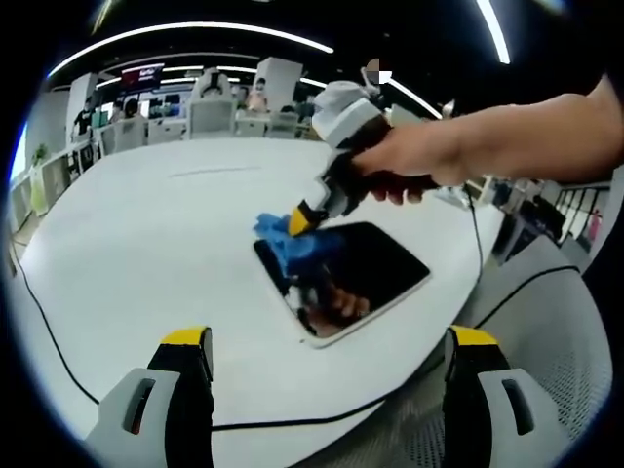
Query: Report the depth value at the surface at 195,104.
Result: 118.4 centimeters
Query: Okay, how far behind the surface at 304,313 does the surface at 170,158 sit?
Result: 34.0 centimeters
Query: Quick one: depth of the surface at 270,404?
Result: 11.5 centimeters
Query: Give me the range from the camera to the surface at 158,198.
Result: 31.2 centimeters
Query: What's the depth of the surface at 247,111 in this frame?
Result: 256.4 centimeters
